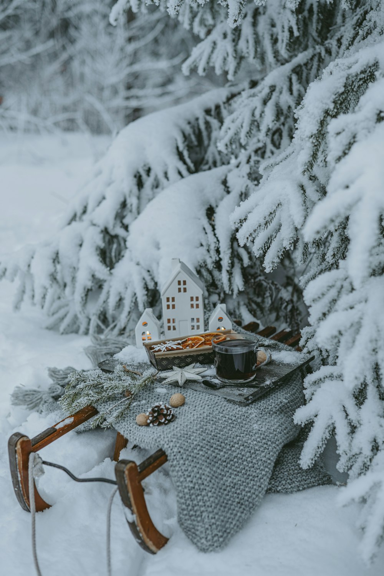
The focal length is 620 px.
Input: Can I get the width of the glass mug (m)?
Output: 0.11
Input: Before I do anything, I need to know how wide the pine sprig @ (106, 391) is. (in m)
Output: 0.11
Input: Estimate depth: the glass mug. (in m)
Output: 1.24
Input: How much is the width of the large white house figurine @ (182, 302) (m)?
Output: 0.09
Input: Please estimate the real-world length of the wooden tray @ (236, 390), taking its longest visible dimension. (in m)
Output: 0.42
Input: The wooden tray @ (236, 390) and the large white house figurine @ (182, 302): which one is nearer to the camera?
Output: wooden tray
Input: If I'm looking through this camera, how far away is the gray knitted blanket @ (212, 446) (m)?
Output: 1.13
